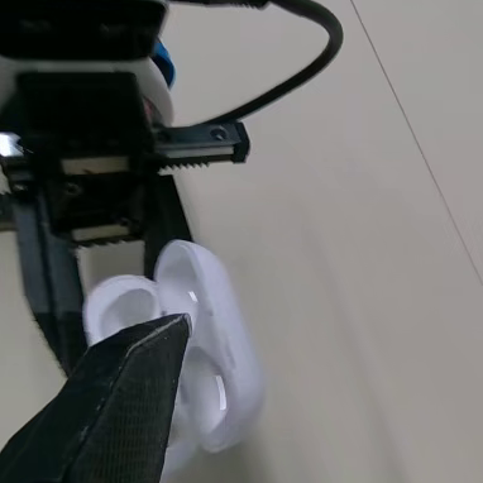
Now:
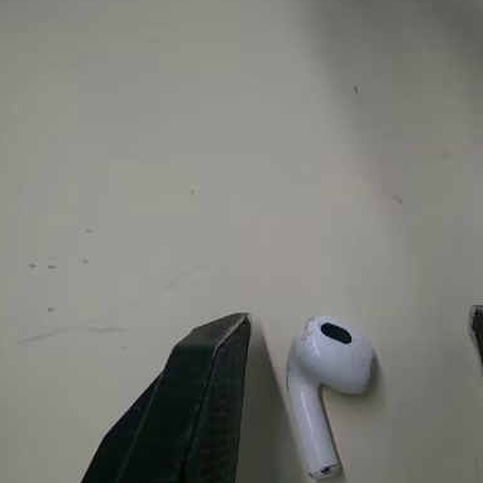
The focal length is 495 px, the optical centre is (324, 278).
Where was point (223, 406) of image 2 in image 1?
on the gripper
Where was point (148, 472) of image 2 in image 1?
on the gripper
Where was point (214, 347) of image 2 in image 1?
on the gripper
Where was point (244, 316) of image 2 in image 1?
on the gripper
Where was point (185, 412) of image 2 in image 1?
on the gripper
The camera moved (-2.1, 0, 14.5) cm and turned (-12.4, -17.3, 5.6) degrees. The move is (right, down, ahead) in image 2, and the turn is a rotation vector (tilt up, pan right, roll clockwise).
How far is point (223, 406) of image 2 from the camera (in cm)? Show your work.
In image 1: it moves with the camera, so can't triangulate
Depth ≈ 7.6 cm
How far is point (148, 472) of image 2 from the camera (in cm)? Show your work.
In image 1: it moves with the camera, so can't triangulate
Depth ≈ 6.0 cm
